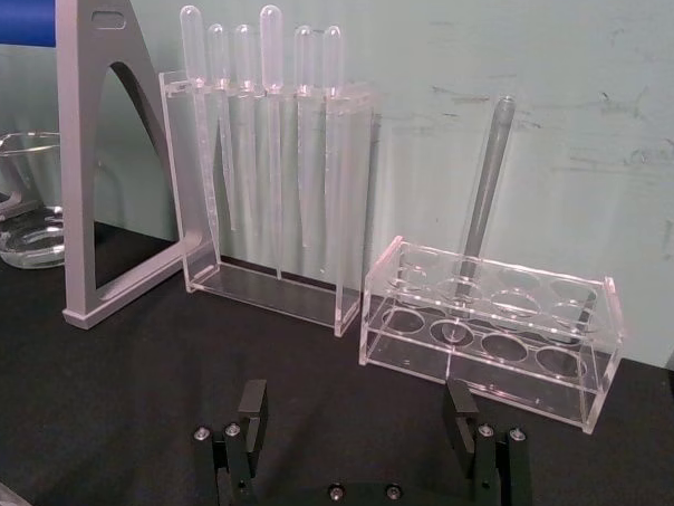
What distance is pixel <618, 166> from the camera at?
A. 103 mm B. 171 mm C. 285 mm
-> C
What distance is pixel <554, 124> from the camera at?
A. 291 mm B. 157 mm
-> A
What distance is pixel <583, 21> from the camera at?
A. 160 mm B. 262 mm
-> B
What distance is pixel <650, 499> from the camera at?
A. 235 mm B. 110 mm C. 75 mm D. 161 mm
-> A
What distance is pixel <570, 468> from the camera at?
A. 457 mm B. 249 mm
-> B
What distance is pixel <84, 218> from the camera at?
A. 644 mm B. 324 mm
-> B
